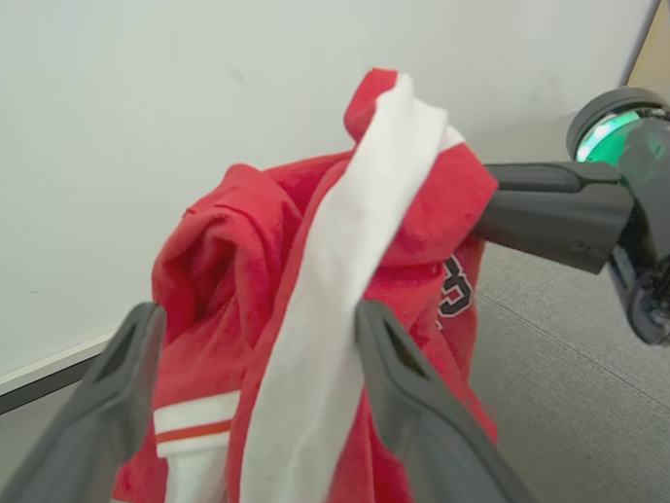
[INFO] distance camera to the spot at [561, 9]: 1.160 m.
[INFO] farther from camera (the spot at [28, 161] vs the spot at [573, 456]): The spot at [28, 161].
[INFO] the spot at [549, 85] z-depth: 1.288 m.
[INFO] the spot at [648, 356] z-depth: 0.442 m.
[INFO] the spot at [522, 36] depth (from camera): 1.110 m.
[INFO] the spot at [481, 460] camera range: 0.072 m.
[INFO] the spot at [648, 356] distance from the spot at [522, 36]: 0.875 m.
